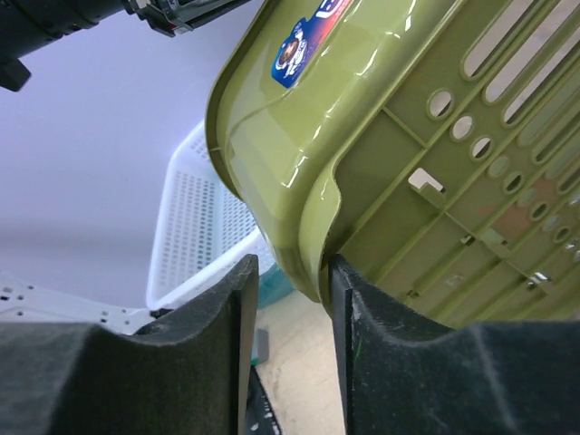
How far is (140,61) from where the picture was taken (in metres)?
0.597

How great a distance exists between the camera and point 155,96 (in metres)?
0.631

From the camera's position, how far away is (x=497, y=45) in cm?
11.9

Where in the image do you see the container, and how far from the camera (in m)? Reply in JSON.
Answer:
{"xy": [408, 136], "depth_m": 0.128}

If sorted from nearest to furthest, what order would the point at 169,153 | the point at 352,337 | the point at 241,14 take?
the point at 352,337
the point at 241,14
the point at 169,153

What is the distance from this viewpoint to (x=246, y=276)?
11.3 centimetres

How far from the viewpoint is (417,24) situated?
108mm

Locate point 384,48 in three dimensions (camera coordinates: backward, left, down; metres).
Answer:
(-0.111, -0.028, -0.055)

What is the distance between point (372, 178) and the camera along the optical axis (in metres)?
0.133

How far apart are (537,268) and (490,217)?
6.1 cm

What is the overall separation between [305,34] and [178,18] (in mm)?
93

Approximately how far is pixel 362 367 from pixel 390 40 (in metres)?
0.096

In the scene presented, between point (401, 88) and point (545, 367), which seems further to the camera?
point (401, 88)

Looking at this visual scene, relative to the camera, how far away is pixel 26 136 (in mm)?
584

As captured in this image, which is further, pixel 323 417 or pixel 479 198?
pixel 323 417

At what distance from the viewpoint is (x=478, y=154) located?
0.143 meters

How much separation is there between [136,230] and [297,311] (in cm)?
41.5

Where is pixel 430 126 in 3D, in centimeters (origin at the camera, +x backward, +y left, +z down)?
(-12.9, -4.9, -3.5)
